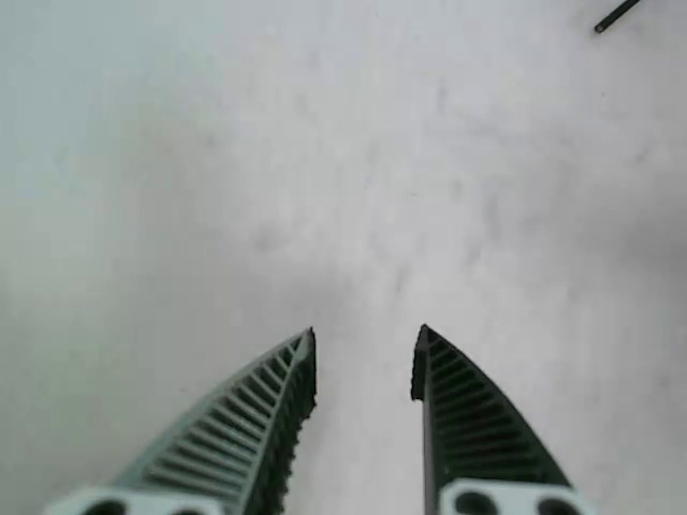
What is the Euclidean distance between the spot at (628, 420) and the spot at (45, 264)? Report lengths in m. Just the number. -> 0.194
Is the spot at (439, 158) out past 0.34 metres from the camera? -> no
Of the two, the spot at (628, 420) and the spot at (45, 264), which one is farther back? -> spot at (45, 264)
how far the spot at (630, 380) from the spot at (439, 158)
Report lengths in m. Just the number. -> 0.086
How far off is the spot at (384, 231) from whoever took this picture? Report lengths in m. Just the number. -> 0.156
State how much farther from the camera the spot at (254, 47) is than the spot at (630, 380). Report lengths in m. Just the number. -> 0.027
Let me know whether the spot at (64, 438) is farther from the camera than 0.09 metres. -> yes
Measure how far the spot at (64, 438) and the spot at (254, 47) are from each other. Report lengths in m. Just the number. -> 0.147
